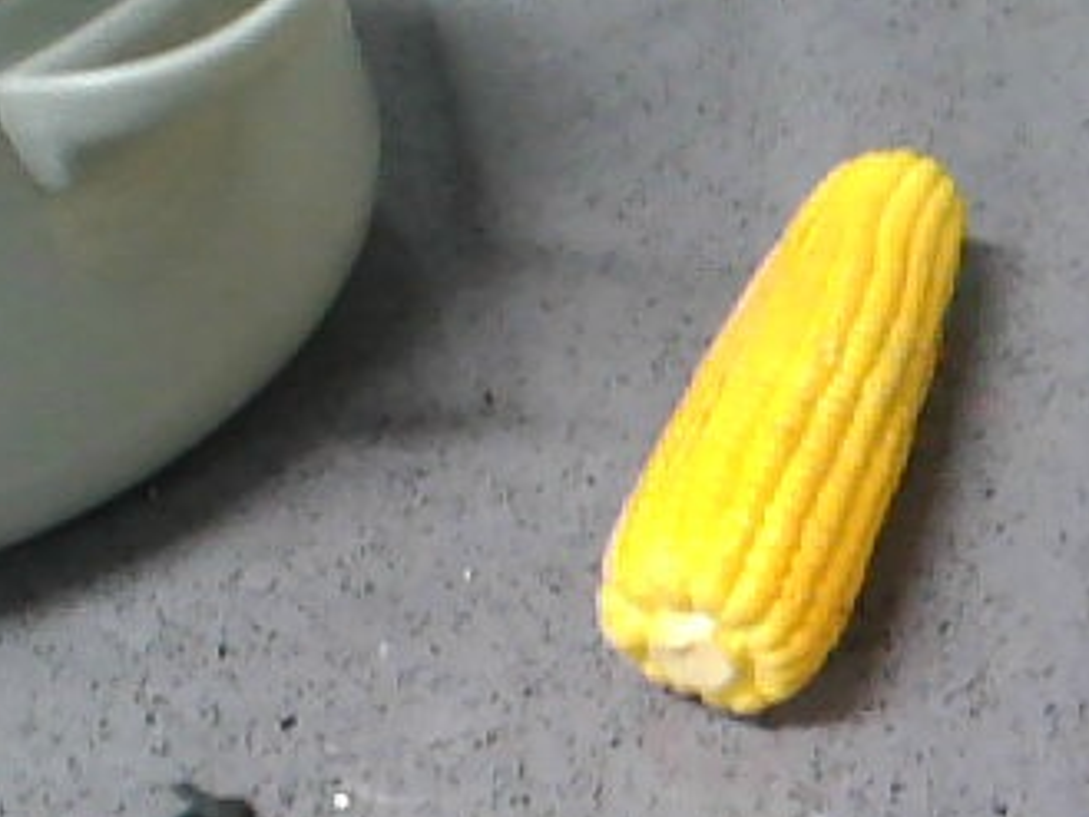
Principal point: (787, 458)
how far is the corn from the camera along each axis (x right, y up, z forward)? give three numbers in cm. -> (-0.7, -1.3, 31.0)
